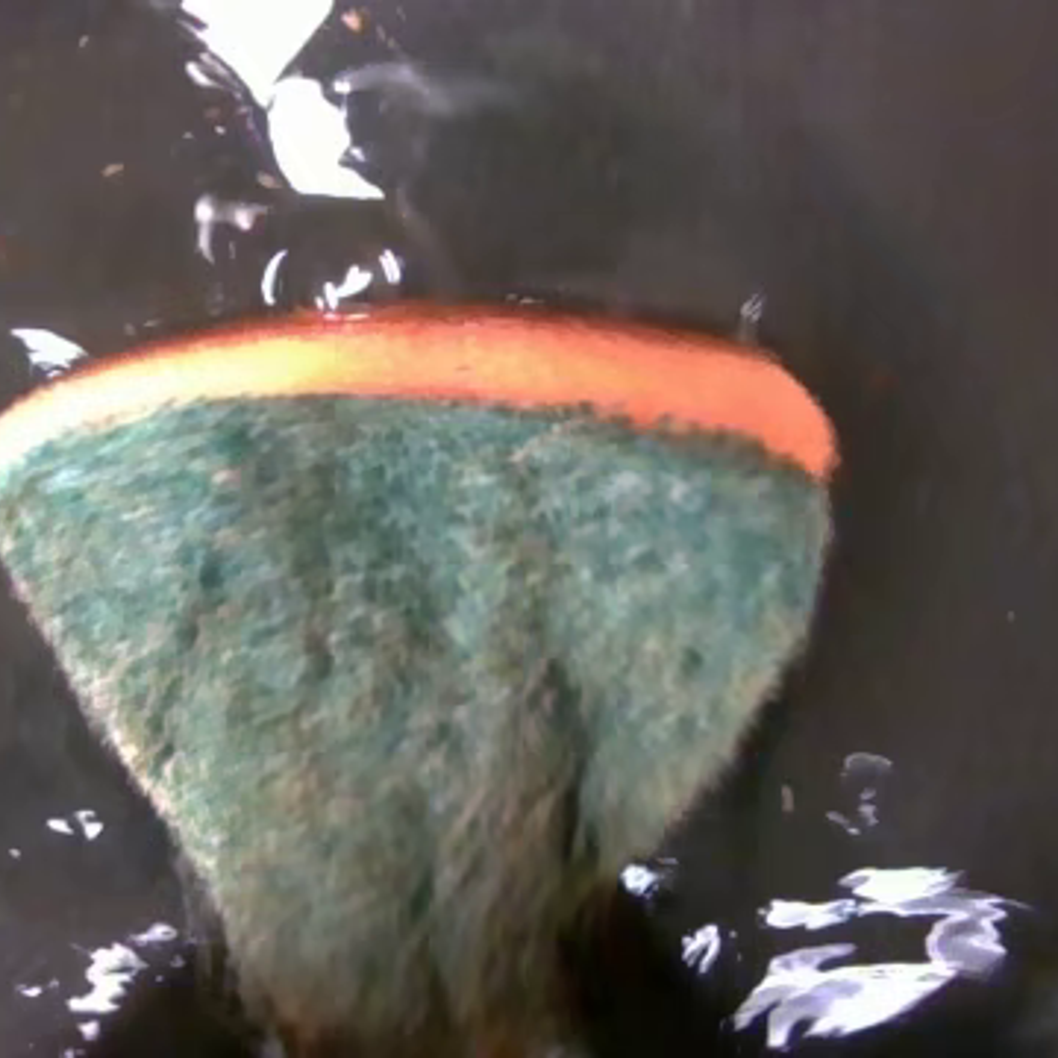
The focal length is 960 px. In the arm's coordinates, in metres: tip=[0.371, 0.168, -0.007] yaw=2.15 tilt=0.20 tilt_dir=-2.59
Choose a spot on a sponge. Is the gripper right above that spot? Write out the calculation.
Sponge: at (412, 542)
Spot straight below the gripper: (421, 869)
Error right in the picture: about -0.001 m
Error up in the picture: about 0.037 m
Picture right, in the arm's axes = (cos(yaw), sin(yaw)) = (cos(2.15), sin(2.15)) = (-0.547, 0.837)
Picture up, in the arm's axes = (-sin(yaw), cos(yaw)) = (-0.837, -0.547)
Move = error right * picture right + error up * picture up = -0.001 * (-0.547, 0.837) + 0.037 * (-0.837, -0.547) = (-0.030, -0.021) m
Target = tip + move = (0.371, 0.168) + (-0.030, -0.021) = (0.341, 0.147) m
Length of the move = sqrt((-0.030)^2 + (-0.021)^2) = 0.037 m
Lined up (within 0.02 m)? 0.037 >= 0.02, so no
